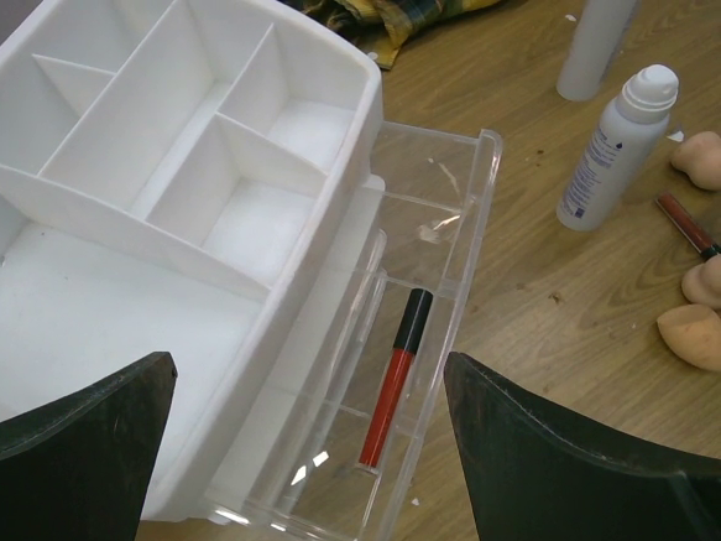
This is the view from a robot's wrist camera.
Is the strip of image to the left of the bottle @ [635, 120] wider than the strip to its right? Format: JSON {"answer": "yes"}
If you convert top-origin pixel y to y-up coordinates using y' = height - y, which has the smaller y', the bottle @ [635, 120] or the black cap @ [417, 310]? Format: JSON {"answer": "the black cap"}
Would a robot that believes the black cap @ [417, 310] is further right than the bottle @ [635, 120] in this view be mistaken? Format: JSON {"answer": "yes"}
